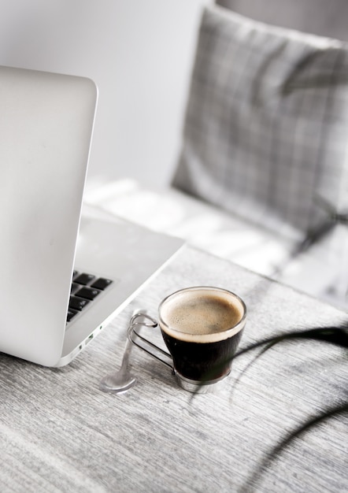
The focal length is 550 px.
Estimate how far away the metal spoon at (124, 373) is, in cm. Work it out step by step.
Opposite edges: (146, 312), (108, 392)
Physical span parallel to the image plane: about 9.3 cm
Span in pixels = sqrt((146 - 108)^2 + (392 - 312)^2) = 89 px
Depth = focal length * physical span / span in pixels = 550 * 9.3 / 89 = 57.5 cm
